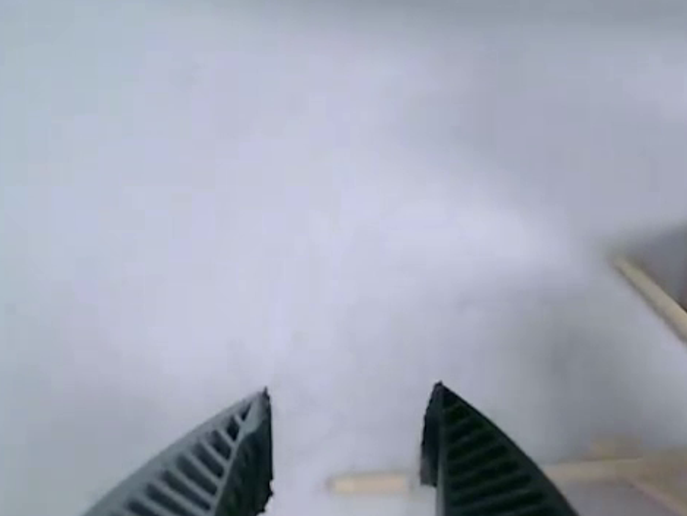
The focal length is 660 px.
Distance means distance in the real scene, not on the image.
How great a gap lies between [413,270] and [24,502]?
0.153 metres

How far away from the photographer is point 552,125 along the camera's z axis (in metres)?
0.291

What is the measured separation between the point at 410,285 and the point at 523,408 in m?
0.059

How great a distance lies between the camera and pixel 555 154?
28.1cm

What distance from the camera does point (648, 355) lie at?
22.2 cm

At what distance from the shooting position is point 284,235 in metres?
0.263

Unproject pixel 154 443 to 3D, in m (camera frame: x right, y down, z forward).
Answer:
(-0.061, 0.060, 0.211)

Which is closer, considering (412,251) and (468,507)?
(468,507)

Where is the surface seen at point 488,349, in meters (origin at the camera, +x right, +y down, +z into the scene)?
(0.049, 0.031, 0.226)

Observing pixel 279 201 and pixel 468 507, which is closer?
pixel 468 507

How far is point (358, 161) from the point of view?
0.937 feet

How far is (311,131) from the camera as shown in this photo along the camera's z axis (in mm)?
299

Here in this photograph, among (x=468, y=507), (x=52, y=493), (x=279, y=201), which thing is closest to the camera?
(x=468, y=507)

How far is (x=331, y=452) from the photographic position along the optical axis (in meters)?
0.207

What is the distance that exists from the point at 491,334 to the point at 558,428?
0.038 metres

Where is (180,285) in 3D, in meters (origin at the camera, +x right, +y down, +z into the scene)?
(-0.062, 0.010, 0.250)

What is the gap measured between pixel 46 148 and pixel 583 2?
0.891 ft

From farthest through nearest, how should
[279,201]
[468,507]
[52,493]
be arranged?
[279,201] > [52,493] > [468,507]

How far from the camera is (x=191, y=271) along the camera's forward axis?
0.254 metres

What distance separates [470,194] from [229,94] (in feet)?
0.420

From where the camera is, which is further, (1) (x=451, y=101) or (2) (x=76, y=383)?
(1) (x=451, y=101)

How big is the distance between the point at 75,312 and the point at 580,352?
18.1cm

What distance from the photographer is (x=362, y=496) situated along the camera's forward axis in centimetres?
19.8
